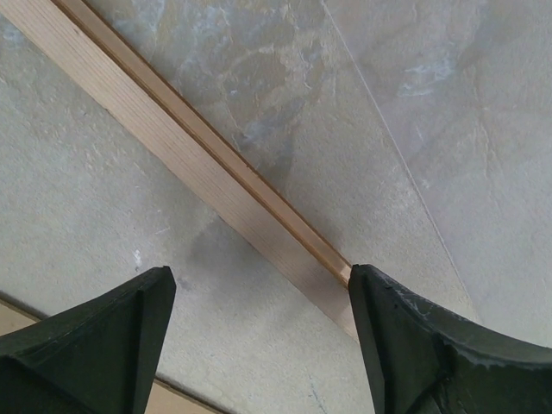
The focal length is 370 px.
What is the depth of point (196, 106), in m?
0.148
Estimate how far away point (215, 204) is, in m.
0.159
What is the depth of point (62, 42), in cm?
13.9
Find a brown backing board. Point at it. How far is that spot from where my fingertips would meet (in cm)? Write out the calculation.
Where the fingertips would meet: at (262, 273), depth ≈ 14.8 cm
Brown backing board: at (59, 23), depth ≈ 13.7 cm
Ahead = object depth − fingertip depth = 13.7 − 14.8 = -1.1 cm
Right of the fingertips ≈ -7.6 cm
Down from the fingertips ≈ -9.5 cm
Straight-line distance = √(ahead² + right² + down²) = √((-1.1)² + (-7.6)² + (-9.5)²) = 12.2 cm
